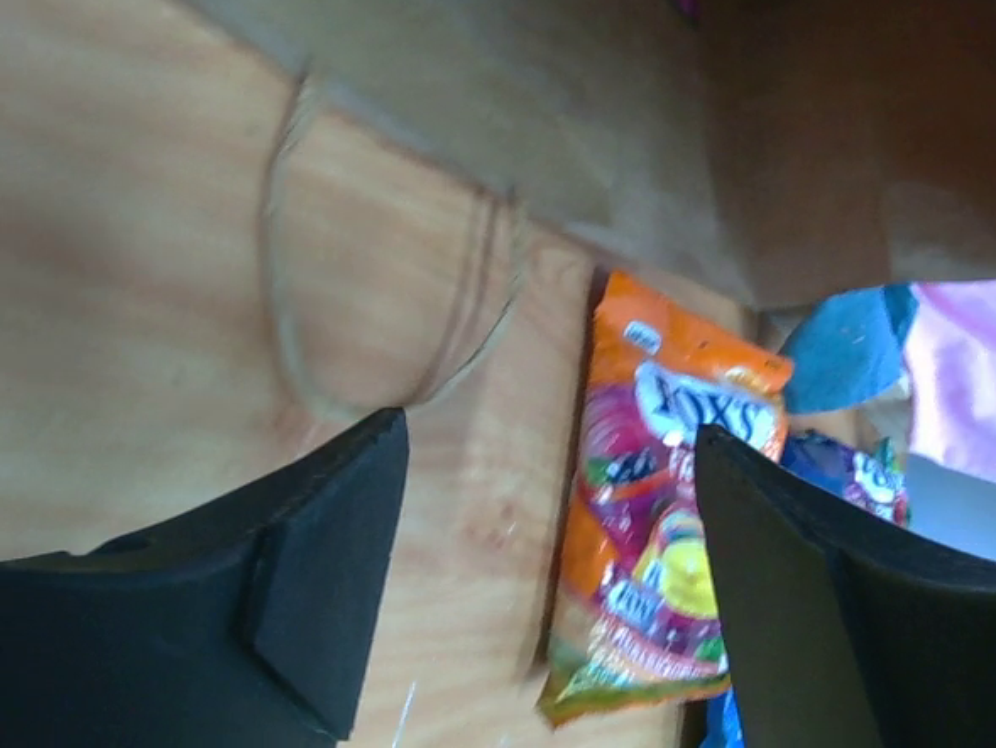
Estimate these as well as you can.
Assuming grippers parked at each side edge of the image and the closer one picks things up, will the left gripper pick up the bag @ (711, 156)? no
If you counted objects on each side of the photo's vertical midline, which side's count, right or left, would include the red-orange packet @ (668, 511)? right
